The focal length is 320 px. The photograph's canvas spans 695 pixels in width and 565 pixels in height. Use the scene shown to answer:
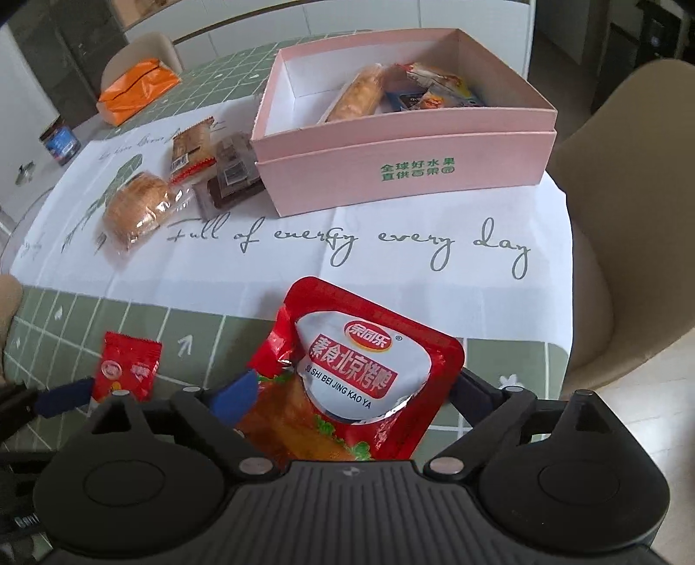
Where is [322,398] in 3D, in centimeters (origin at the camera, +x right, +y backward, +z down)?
(-1.1, -11.6, 3.9)

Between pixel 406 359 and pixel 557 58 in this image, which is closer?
pixel 406 359

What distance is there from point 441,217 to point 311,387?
144 millimetres

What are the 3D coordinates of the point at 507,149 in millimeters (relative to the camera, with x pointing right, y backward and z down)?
(102, -181, -96)

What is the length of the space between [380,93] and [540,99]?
149mm

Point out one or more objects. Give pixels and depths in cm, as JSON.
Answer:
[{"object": "pink cardboard box", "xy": [404, 174], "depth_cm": 20.0}, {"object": "red-and-silver vacuum pouch", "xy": [347, 383], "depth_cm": 11.7}]

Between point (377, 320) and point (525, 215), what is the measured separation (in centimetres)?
14.4

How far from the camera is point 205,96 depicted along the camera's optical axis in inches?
15.18

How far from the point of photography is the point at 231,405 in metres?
0.104

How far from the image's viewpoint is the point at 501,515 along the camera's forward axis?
0.041m

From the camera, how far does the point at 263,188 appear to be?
0.805 ft

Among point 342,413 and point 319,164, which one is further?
point 319,164

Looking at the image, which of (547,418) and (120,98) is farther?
(120,98)

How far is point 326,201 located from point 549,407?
0.185 meters

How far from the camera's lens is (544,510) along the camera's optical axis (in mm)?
40

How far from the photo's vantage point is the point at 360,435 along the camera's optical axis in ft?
0.370

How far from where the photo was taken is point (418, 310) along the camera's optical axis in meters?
0.178

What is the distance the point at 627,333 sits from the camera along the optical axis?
16.09 inches
